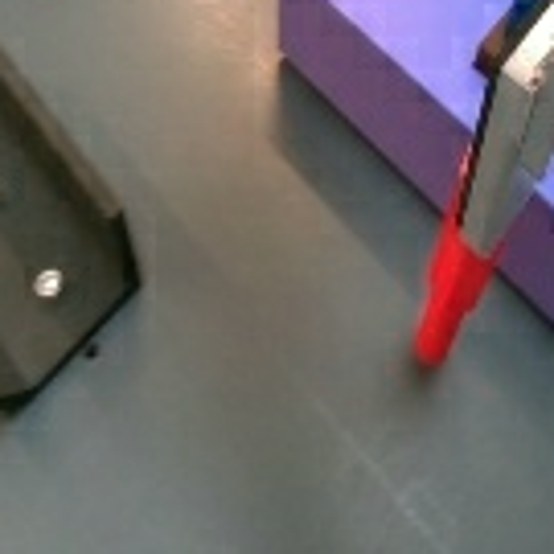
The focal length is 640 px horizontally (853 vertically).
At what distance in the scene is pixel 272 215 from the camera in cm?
31.0

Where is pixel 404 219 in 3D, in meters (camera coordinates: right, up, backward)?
(0.062, 0.021, -0.309)

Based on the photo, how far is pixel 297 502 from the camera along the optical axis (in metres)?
0.262

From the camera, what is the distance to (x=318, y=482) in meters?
0.265

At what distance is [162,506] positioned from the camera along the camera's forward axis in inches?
10.30

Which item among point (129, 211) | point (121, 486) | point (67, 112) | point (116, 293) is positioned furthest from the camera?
point (67, 112)

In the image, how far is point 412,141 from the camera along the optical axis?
0.968ft

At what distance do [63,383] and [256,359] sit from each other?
0.269 feet

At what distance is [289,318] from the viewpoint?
0.290 meters

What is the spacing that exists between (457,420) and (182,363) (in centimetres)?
11.9

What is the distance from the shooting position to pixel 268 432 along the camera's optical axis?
10.70 inches

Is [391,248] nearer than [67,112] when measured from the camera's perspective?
Yes

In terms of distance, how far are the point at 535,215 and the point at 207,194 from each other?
151 millimetres

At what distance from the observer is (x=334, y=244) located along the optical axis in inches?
11.97

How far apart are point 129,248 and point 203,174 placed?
60mm

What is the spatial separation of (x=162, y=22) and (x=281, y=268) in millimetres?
135

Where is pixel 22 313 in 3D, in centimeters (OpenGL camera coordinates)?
(-11.0, -1.1, -28.4)

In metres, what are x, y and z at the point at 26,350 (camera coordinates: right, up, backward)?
(-0.105, -0.023, -0.278)

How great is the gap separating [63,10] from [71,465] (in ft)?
0.641

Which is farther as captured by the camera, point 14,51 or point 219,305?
point 14,51

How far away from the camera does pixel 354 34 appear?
0.937 ft

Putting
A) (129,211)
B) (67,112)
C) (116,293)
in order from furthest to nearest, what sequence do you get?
(67,112) → (129,211) → (116,293)

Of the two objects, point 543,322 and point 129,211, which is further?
point 129,211
